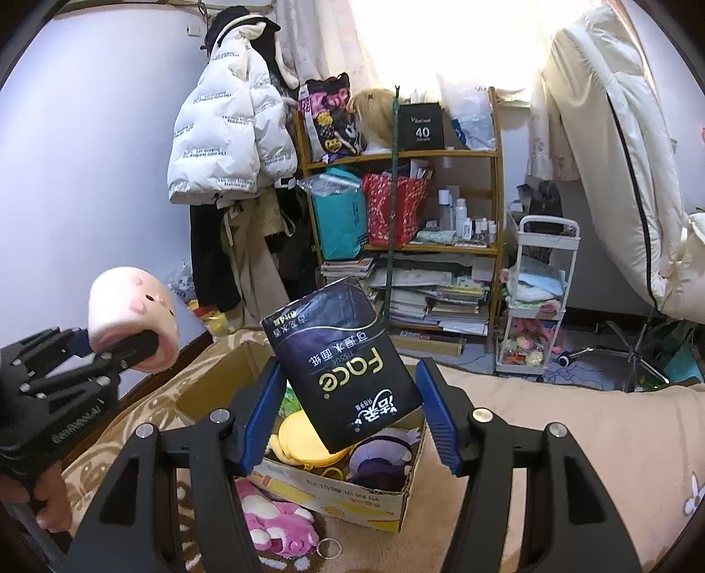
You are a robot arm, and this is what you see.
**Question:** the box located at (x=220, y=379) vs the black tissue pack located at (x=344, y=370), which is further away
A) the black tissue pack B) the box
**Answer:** B

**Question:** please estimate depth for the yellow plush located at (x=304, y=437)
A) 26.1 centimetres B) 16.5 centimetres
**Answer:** A

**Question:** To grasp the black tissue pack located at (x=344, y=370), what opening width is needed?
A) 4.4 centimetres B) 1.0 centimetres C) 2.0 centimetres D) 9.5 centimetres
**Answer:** A

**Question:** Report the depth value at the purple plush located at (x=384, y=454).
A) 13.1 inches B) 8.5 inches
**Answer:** B

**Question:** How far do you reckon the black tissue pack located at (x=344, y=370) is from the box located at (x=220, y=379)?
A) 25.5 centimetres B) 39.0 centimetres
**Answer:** A

